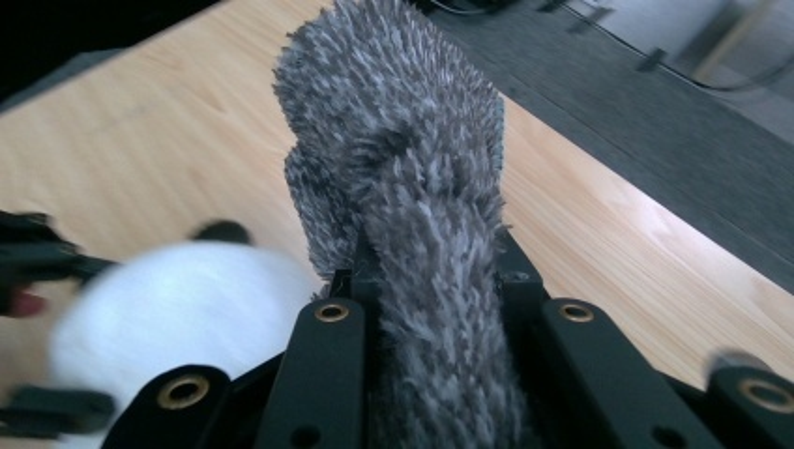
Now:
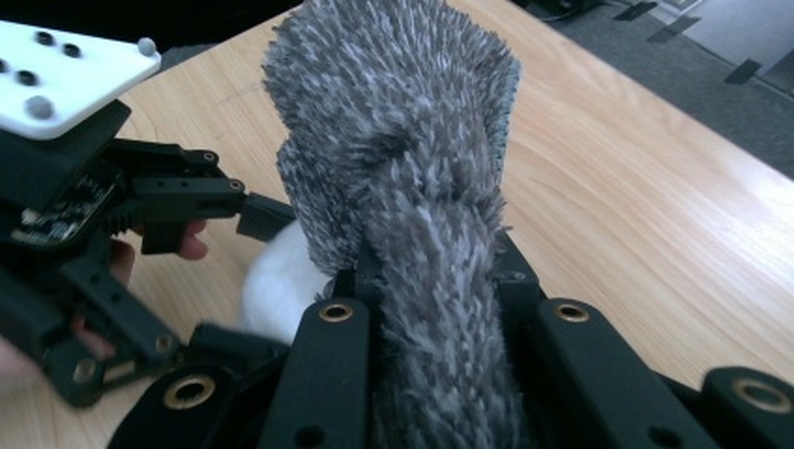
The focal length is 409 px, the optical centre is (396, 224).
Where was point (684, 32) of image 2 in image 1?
[599, 23]
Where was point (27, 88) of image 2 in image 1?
out of view
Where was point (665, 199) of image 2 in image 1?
[523, 207]
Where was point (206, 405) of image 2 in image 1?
on the gripper
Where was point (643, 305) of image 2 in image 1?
hidden
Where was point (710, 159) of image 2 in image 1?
[565, 167]
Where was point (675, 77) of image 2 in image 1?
[592, 66]
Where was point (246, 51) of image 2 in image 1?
[123, 75]
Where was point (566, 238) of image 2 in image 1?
hidden
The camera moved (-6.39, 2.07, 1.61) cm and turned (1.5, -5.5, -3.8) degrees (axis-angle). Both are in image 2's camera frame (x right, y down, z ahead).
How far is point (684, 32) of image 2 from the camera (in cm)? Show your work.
Match in image 1: (599, 23)
Lens distortion: small
Corrected for the turn = (599, 23) rotated by (-1.5, 5.5, 3.8) degrees = (661, 41)
Parallax in x = 661 - 684 = -23 px
Pixels from centre = 661 - 396 = 265 px
Depth = (focal length * move right - pixels from centre * move ahead) / parallax = (409 * (-6.39) - 265 * 1.61) / (-23) = (-2613.51 - 426.65) / (-23) = -3040.16 / (-23) = 132.2 cm
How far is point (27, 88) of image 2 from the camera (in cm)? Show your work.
Match in image 1: out of view, so can't triangulate
Estimated depth ≈ 11.9 cm
